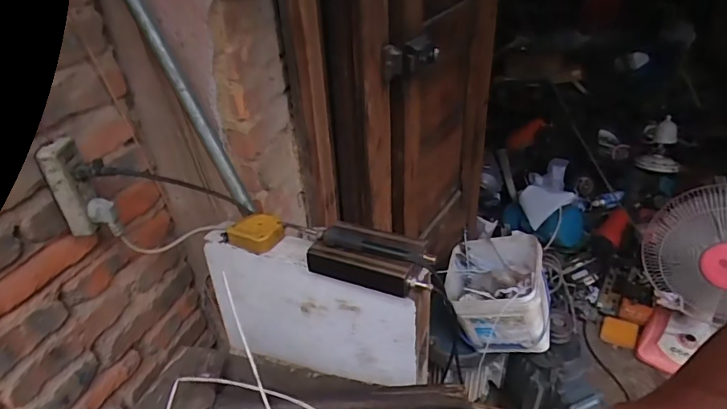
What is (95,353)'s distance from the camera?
0.769 m

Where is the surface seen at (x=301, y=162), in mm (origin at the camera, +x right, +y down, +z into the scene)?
(-128, -87, 963)

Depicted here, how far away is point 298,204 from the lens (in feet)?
3.250

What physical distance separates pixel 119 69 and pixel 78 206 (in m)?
0.253

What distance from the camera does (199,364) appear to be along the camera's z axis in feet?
2.076

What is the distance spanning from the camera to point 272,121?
0.861 metres

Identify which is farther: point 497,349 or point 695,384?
point 497,349

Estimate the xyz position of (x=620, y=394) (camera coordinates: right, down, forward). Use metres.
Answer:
(0.774, 0.571, 1.408)

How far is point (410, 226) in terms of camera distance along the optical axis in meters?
1.213

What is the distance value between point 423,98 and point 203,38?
1.651 ft

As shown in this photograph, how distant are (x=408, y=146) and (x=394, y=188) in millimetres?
111

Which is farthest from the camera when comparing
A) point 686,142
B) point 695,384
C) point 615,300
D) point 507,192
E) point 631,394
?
point 686,142

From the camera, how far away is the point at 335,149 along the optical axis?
39.72 inches

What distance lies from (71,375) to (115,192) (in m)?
0.293

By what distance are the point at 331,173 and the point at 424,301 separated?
17.92 inches

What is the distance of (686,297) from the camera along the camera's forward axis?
1.292 meters

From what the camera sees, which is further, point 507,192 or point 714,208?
point 507,192

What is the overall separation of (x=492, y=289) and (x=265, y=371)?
652mm

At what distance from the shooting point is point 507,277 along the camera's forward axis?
1.111 meters

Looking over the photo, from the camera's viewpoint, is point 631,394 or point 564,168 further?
point 564,168

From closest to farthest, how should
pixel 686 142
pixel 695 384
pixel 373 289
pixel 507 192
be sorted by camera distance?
1. pixel 695 384
2. pixel 373 289
3. pixel 507 192
4. pixel 686 142

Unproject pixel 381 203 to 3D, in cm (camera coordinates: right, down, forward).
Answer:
(4.2, -0.3, 108.3)

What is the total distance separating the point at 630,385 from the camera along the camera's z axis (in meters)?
1.416
